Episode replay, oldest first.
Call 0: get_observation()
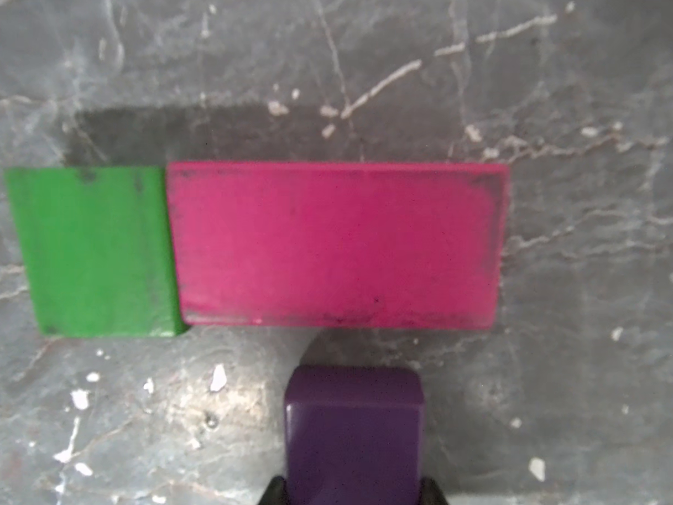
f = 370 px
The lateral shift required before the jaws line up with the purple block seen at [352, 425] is 0.2 cm left.
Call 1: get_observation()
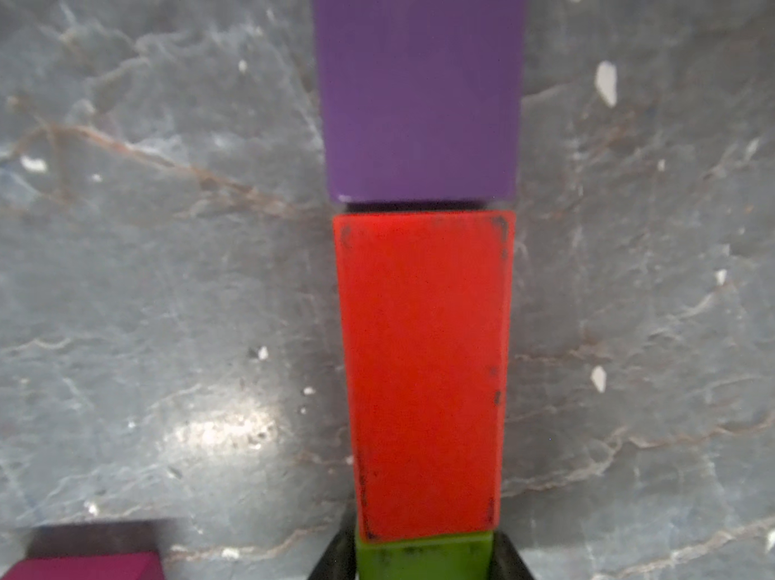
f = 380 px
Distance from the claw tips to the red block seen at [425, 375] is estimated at 5.2 cm.
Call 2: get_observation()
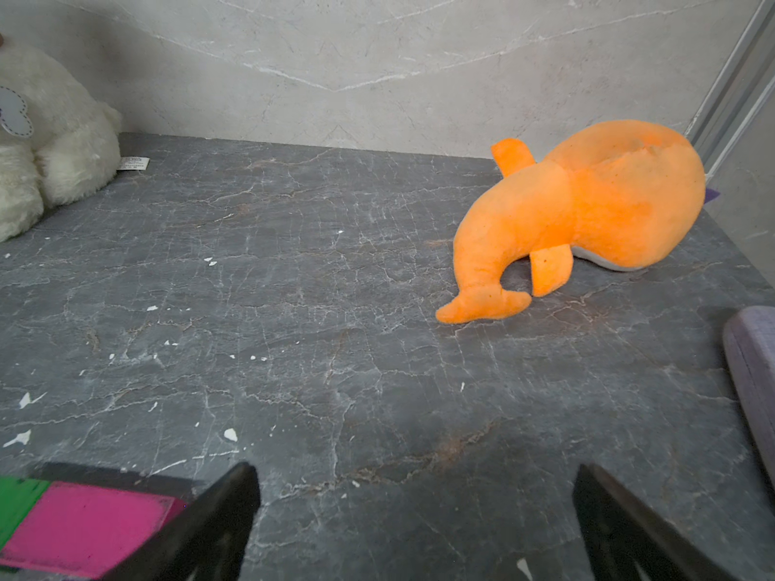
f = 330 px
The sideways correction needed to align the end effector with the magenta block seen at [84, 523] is 14.4 cm left.
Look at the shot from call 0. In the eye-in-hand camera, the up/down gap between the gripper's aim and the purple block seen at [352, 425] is 2.8 cm up.
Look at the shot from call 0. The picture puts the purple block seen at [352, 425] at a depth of 7.7 cm.
